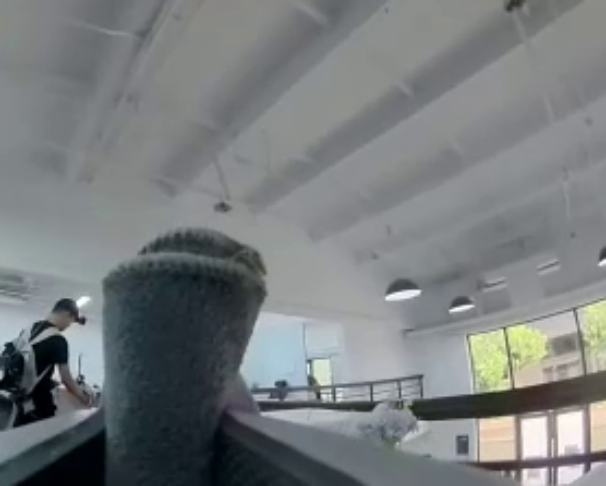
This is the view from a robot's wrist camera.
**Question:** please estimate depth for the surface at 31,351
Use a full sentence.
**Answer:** Judging by eye, the surface at 31,351 is 5ft from the camera.

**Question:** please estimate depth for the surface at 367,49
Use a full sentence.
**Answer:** Judging by eye, the surface at 367,49 is 10ft from the camera.

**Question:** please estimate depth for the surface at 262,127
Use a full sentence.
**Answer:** Judging by eye, the surface at 262,127 is 12ft from the camera.

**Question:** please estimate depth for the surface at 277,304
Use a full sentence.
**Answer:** Judging by eye, the surface at 277,304 is 17ft from the camera.

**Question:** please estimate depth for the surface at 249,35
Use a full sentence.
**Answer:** Judging by eye, the surface at 249,35 is 8ft from the camera.

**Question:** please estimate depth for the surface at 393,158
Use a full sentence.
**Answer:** Judging by eye, the surface at 393,158 is 15ft from the camera.

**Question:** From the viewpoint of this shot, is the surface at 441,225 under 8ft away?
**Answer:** No.

